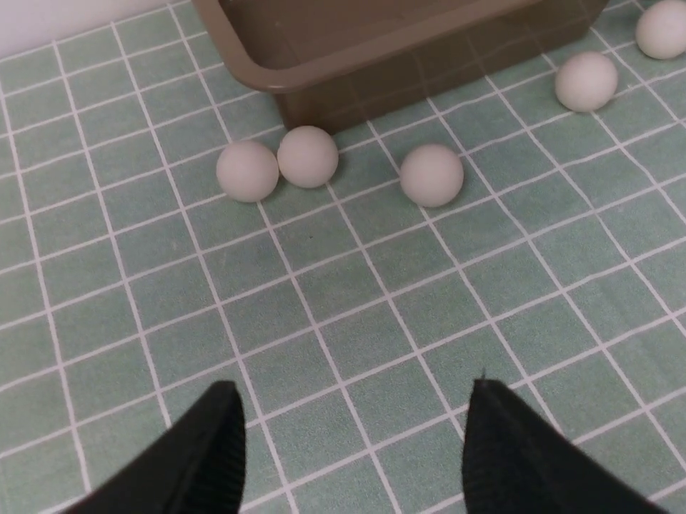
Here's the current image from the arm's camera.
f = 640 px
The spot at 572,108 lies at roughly 45 cm from the camera.
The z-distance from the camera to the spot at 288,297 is 39 cm.
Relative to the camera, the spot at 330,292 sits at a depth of 39 cm.
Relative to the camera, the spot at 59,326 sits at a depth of 39 cm.
